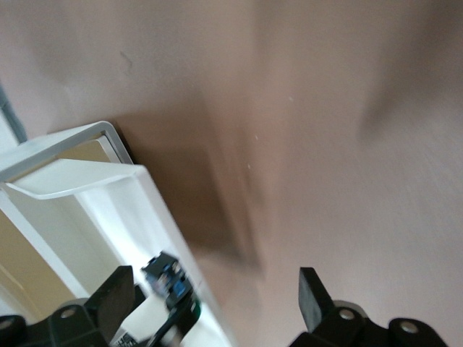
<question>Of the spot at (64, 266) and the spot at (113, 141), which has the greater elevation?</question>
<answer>spot at (64, 266)</answer>
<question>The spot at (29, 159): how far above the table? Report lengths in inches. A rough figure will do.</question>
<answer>5</answer>
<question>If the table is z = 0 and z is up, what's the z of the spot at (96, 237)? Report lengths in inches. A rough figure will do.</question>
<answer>4</answer>
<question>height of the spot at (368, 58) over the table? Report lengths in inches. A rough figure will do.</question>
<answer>0</answer>
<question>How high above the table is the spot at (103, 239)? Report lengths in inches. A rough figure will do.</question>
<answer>3</answer>
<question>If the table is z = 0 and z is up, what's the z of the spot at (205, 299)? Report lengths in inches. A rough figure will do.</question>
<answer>3</answer>
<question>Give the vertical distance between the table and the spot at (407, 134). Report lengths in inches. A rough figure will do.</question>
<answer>0</answer>
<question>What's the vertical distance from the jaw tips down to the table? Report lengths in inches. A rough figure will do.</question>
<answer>5</answer>
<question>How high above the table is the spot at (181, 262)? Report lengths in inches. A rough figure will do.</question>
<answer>4</answer>
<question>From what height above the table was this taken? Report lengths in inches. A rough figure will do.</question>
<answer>7</answer>
